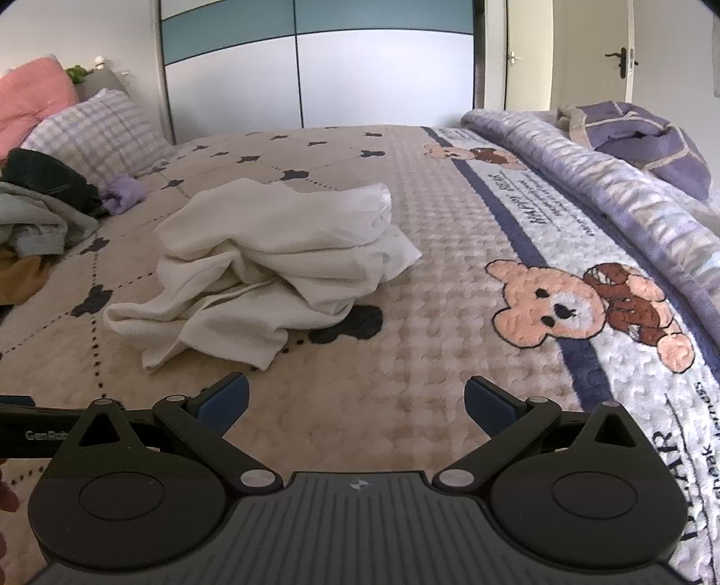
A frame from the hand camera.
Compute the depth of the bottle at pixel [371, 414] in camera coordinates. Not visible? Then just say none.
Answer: none
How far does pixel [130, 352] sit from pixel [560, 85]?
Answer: 275.3 centimetres
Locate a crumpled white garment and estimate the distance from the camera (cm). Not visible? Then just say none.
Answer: [269, 252], 26.9 centimetres
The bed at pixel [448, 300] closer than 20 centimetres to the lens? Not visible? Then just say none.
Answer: No
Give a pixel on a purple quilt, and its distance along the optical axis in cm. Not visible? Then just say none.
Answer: [630, 189], 37.8 centimetres
